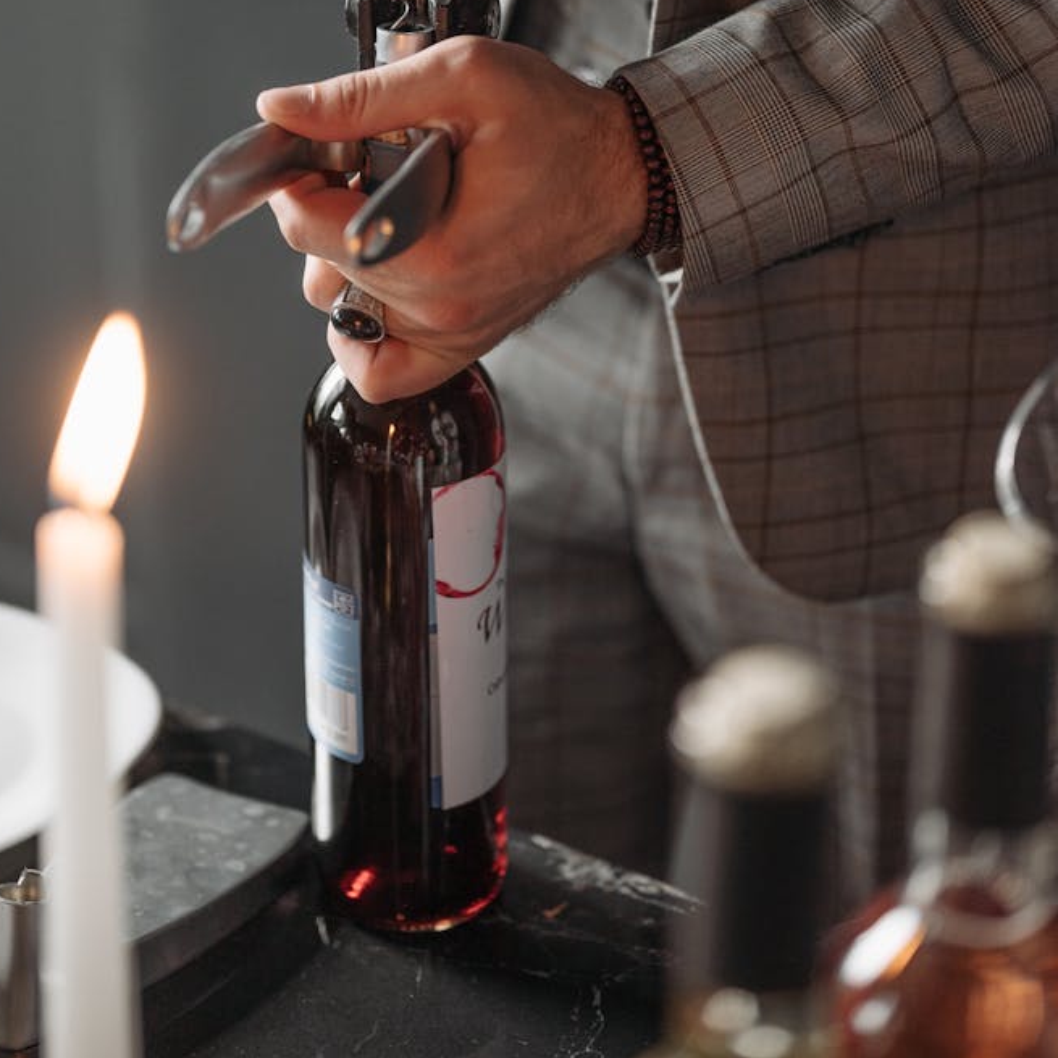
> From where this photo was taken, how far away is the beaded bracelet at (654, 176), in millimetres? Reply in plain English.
From the viewpoint of this photo, the beaded bracelet at (654, 176) is 1168 millimetres away.
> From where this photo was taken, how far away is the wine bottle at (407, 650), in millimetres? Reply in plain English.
From the viewpoint of this photo, the wine bottle at (407, 650) is 1047 millimetres away.
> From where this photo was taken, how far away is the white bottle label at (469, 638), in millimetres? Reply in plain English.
From the viewpoint of this photo, the white bottle label at (469, 638) is 1046 millimetres away.
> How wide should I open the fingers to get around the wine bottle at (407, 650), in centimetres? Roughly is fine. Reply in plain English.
The physical width of the wine bottle at (407, 650) comes out to 7 centimetres.
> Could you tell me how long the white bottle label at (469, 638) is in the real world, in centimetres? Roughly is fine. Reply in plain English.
The span of the white bottle label at (469, 638) along its longest direction is 11 centimetres.
